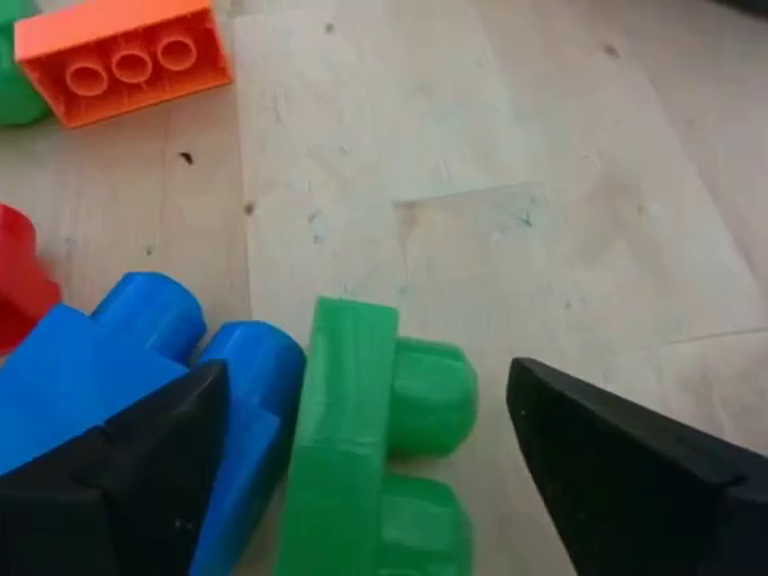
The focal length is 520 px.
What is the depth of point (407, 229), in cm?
14.7
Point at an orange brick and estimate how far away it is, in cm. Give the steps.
Position in the image: (112, 55)
Opposite edges: (31, 78), (216, 26)
Size in pixels = sqrt((216 - 31)**2 + (78 - 26)**2) = 192 px
Actual size ~ 5.8 cm
Distance from the camera = focal length * actual size / size in pixels = 520 * 5.8 / 192 = 15.7 cm
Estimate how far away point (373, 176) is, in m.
0.154
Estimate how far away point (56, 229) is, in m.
0.154
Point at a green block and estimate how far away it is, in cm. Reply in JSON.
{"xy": [343, 490], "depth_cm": 9.5}
